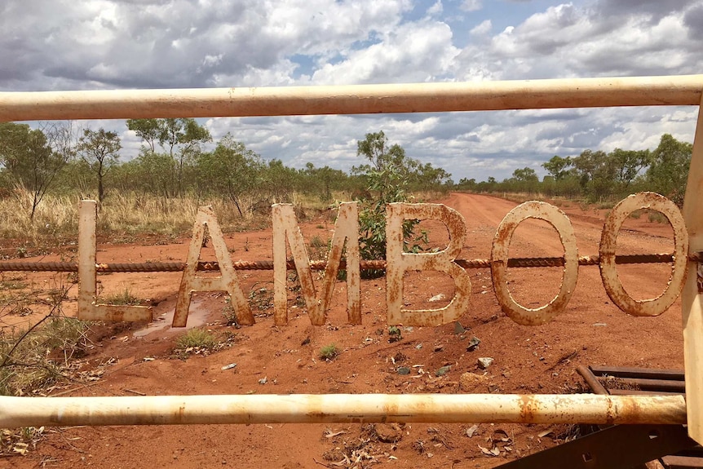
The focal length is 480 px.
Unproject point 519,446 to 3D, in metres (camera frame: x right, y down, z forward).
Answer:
(0.96, 1.21, 2.75)

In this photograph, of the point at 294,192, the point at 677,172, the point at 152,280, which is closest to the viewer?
the point at 152,280

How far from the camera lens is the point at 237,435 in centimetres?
326

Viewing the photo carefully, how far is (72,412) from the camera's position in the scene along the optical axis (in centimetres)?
117

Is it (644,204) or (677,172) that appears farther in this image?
(677,172)

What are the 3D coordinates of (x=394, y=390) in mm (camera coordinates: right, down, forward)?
(330, 1200, 3719)

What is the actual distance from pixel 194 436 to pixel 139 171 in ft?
54.7

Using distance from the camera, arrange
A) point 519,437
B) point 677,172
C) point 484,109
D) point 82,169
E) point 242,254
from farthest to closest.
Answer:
point 677,172 > point 82,169 > point 242,254 > point 519,437 > point 484,109

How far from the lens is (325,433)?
3.30 meters

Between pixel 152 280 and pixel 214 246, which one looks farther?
pixel 152 280

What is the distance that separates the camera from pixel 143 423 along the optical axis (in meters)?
1.20

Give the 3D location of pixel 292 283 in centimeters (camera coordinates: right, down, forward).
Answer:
(-93, 77, 761)

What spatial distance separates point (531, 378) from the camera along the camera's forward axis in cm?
324

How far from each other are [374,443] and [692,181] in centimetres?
252

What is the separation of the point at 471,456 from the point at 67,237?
10.8 meters

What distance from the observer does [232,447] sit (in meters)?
3.11

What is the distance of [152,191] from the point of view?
17766 mm

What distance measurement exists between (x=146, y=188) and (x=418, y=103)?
18.4m

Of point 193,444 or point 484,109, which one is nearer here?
point 484,109

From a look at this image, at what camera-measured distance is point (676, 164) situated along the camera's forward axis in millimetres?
20016

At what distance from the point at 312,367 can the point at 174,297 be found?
3.78 meters

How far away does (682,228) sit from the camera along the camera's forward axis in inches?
46.0

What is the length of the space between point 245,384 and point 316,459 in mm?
1470
